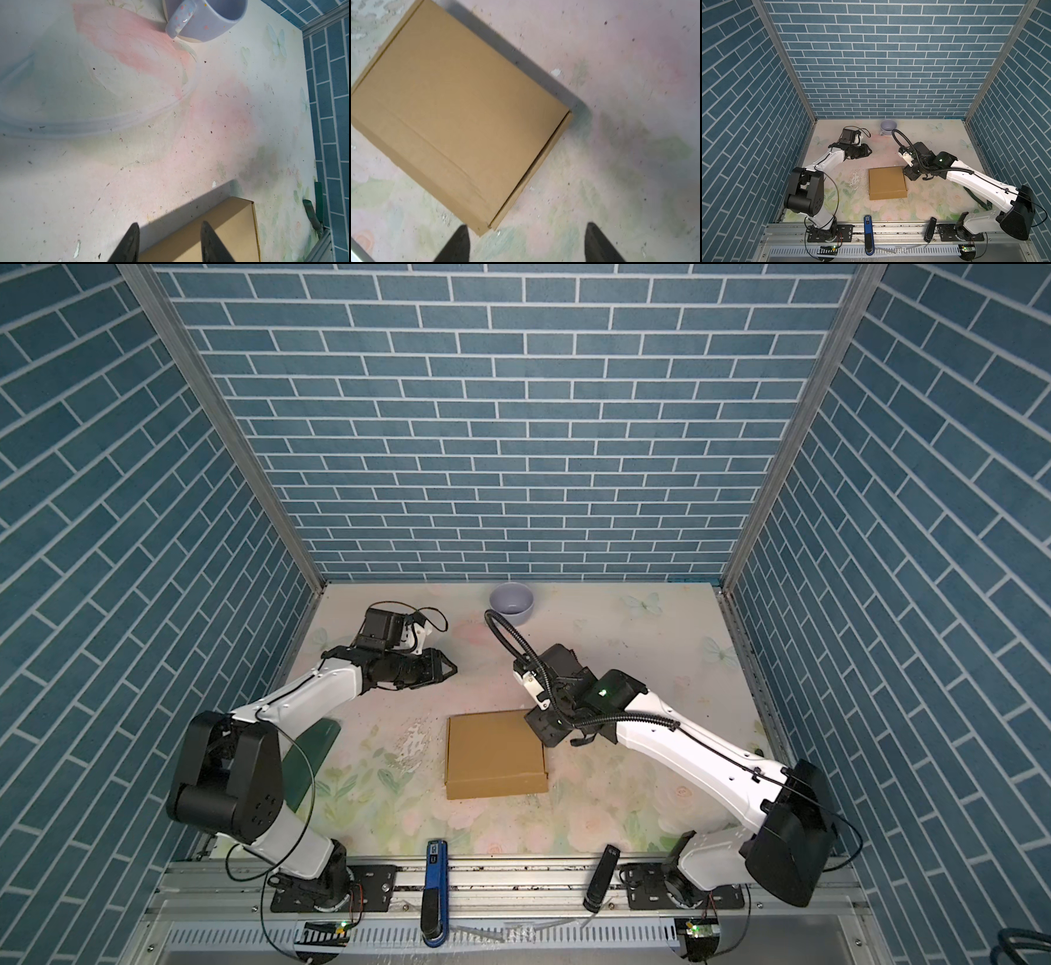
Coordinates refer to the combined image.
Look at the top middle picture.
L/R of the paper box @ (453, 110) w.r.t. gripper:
Left
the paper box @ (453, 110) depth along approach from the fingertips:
0.135 meters
